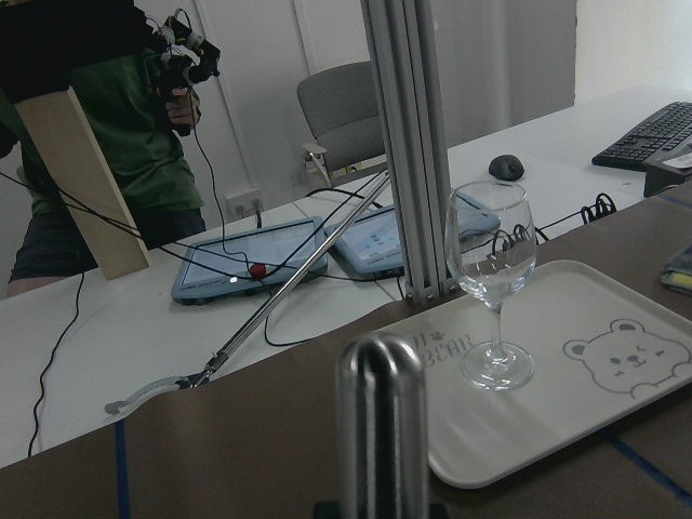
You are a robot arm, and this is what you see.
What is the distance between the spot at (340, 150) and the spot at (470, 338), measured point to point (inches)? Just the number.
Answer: 70.2
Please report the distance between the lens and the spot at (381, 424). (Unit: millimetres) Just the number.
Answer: 100
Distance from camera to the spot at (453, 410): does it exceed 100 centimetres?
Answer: no
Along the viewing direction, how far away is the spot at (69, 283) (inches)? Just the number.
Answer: 43.0
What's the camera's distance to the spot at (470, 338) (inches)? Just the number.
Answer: 21.9
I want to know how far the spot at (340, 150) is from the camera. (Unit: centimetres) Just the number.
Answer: 223.4
